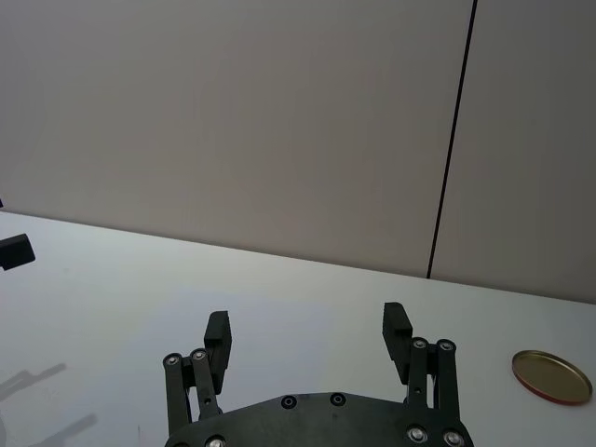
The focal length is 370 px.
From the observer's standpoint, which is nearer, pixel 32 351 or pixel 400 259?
pixel 32 351

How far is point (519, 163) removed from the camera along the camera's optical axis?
447 mm

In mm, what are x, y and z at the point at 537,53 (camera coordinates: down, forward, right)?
(-189, 402, 266)

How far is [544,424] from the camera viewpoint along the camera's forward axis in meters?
0.312

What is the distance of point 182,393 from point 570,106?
49.0 cm

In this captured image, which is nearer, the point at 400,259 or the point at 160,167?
the point at 400,259

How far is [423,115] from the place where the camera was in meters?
0.457

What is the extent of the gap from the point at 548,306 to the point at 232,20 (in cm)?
55.8

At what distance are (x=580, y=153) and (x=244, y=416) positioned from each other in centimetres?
49.3

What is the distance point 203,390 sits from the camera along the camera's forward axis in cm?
12.2

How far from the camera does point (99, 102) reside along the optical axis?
580mm

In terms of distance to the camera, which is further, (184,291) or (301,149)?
(301,149)

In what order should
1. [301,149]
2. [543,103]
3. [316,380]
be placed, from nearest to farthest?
1. [316,380]
2. [543,103]
3. [301,149]

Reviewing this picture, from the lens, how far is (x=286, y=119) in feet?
1.668

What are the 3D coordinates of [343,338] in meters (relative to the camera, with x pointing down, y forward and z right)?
(0.128, 0.409, 0.052)

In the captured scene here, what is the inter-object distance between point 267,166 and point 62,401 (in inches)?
14.42

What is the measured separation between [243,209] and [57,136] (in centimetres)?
35.6

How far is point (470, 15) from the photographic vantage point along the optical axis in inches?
16.02

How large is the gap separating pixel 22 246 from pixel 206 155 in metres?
0.349

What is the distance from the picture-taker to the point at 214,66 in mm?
509

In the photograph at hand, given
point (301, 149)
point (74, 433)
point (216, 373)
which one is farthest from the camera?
point (301, 149)

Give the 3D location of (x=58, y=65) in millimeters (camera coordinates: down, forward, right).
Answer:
(-251, 576, -379)

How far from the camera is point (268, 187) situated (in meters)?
0.554
